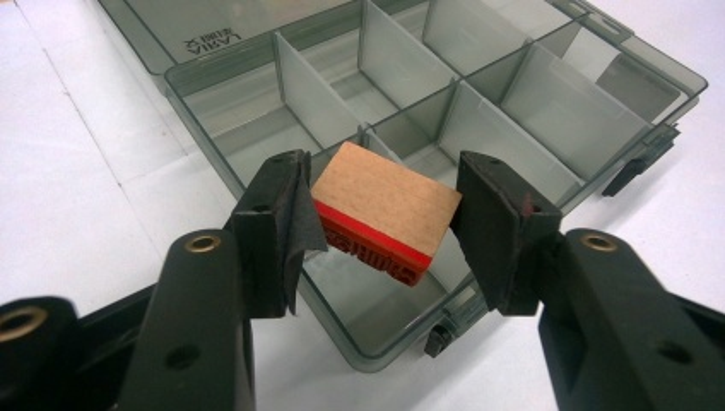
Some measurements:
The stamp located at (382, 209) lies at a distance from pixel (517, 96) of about 13 cm.
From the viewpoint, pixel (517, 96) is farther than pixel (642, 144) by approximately 4 cm.
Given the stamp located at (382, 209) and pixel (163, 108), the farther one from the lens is pixel (163, 108).
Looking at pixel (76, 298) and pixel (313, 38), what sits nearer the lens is pixel (76, 298).
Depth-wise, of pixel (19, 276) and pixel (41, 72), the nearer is pixel (19, 276).
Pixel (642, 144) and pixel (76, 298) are 23 cm apart.
